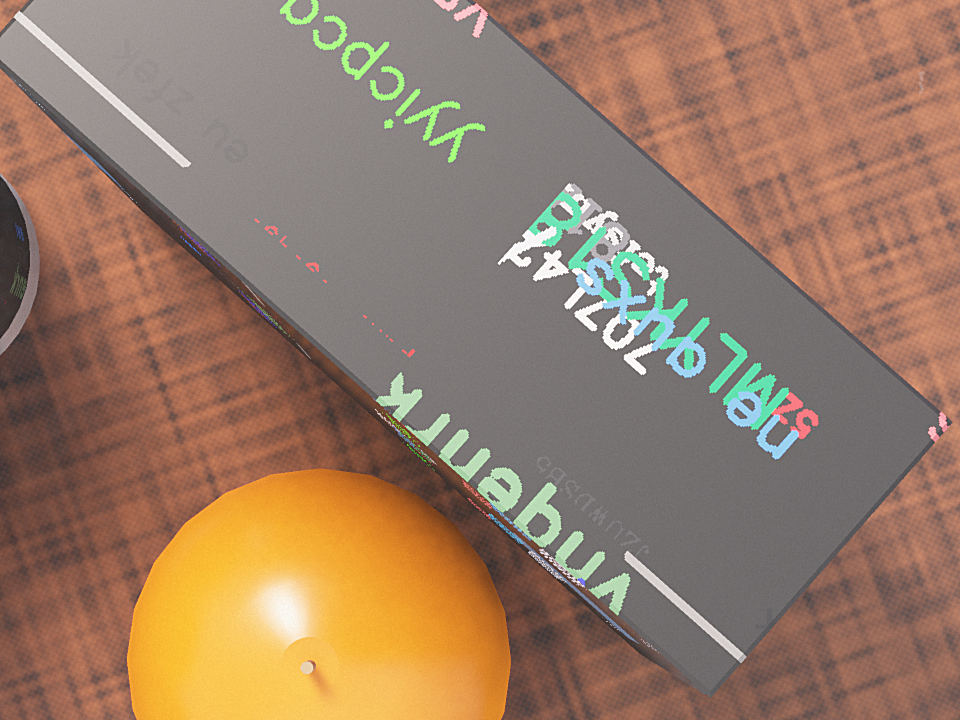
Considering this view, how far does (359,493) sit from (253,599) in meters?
0.04

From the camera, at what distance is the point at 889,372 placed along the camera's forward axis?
465 mm

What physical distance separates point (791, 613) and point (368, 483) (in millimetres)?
111

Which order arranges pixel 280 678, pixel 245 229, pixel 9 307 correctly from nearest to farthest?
pixel 245 229
pixel 280 678
pixel 9 307

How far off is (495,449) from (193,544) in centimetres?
16.9

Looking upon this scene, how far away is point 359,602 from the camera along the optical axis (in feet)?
1.98

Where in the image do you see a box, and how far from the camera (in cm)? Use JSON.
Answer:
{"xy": [500, 292], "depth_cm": 46.6}

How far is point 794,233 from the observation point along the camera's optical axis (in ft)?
2.24

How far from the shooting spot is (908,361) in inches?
26.78

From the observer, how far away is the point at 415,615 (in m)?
0.61

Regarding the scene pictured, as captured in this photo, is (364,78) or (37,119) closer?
(364,78)

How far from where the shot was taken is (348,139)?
1.535ft

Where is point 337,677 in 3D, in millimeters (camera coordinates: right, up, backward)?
(-29, -64, -600)

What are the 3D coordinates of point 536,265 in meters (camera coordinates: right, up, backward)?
(0.009, 0.015, -0.466)

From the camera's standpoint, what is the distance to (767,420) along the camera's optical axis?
1.524 feet

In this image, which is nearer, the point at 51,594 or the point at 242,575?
the point at 242,575

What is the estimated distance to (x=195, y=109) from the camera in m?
0.47

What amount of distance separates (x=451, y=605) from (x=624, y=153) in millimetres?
170
